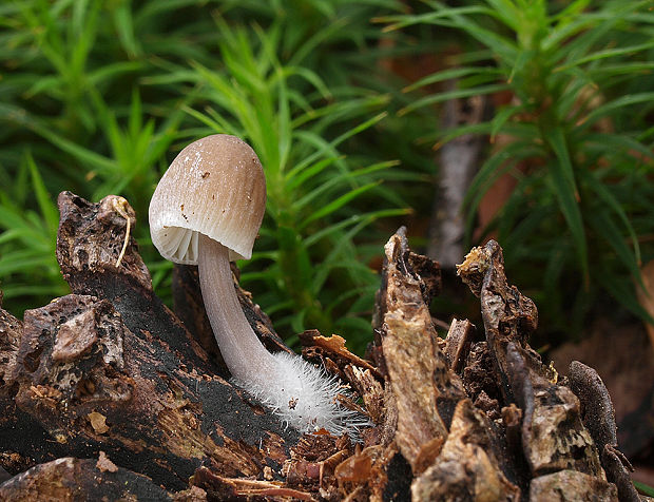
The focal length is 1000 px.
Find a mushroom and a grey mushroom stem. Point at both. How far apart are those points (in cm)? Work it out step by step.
Mushroom: at (216, 237), depth ~ 10.4 cm
Grey mushroom stem: at (231, 316), depth ~ 10.9 cm
Difference in the image plane ~ 0.9 cm
Depth difference = 10.9 - 10.4 = 0.5 cm
Total distance = sqrt(difference in the image plane**2 + depth difference**2) = sqrt(0.9**2 + 0.5**2) = 1.0 cm
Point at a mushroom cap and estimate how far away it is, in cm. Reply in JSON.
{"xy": [209, 199], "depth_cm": 10.4}
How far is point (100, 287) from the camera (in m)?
0.105
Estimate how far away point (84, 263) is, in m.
0.105
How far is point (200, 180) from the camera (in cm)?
10.4
